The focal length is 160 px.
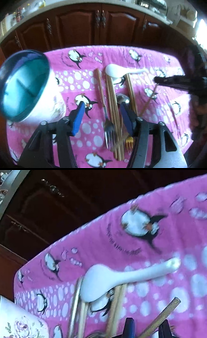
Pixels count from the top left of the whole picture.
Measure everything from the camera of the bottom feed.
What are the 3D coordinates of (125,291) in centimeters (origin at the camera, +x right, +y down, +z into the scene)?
(2.6, 4.4, 18.8)

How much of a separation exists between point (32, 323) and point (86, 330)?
12.6 cm

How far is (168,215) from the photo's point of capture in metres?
0.156

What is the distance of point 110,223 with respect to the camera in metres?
0.206

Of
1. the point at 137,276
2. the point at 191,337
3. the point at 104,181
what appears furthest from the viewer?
the point at 104,181

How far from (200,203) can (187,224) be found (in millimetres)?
27

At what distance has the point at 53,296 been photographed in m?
0.311

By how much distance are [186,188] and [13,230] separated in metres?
1.102

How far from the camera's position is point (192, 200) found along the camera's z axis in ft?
0.454

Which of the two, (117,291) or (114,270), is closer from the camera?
(117,291)

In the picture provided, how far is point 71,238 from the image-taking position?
10.25 inches

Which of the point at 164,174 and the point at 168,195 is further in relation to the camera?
the point at 164,174

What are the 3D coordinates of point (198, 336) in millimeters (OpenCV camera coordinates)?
(79, 70, 108)

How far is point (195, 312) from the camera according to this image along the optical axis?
0.396 feet

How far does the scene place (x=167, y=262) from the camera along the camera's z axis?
0.509ft

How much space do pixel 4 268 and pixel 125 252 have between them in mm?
1249

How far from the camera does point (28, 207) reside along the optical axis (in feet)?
2.701
